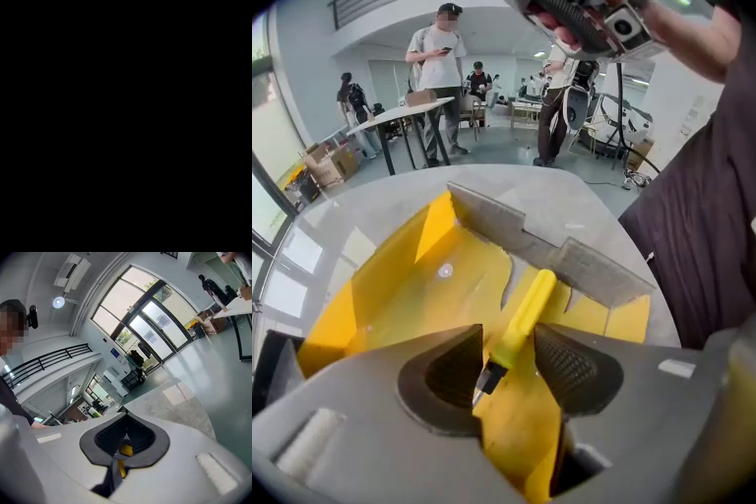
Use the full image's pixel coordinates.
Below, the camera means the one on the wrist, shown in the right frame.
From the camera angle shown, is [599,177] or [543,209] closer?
[543,209]

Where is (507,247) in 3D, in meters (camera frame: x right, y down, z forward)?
(0.003, -0.004, 0.148)

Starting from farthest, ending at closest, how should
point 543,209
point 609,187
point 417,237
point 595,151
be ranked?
point 595,151
point 609,187
point 543,209
point 417,237

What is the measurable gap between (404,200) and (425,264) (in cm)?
12.4

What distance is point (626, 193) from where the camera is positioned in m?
1.427

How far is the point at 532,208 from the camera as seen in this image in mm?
191

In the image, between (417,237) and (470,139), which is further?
(470,139)

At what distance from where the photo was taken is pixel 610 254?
0.515ft

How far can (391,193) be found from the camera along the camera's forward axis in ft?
0.653

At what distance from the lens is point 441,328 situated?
0.111 meters

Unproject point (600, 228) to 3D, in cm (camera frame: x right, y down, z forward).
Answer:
(13.2, -3.2, 17.9)

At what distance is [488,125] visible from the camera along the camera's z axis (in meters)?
2.553

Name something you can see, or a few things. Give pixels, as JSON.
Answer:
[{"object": "yellow box", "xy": [395, 286]}]

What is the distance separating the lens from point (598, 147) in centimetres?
183.8

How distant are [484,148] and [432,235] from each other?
2.265 m

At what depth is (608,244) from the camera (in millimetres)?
165

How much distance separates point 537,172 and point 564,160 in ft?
6.555

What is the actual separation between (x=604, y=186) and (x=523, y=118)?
241.0cm
